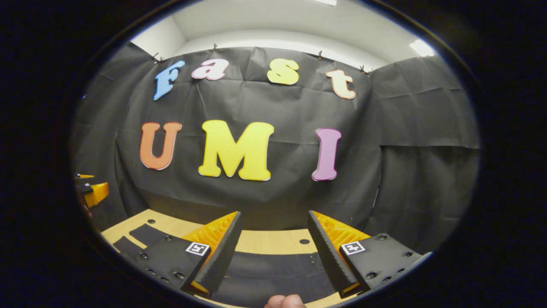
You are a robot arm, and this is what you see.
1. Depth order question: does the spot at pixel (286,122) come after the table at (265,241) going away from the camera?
yes
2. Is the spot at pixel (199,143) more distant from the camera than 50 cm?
yes
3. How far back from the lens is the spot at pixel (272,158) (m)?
Its depth is about 0.674 m.
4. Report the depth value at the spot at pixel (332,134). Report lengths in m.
0.735 m from the camera.
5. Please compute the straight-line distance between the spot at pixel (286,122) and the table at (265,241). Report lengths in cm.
About 67.8 cm.
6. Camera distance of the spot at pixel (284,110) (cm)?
68.7 cm.
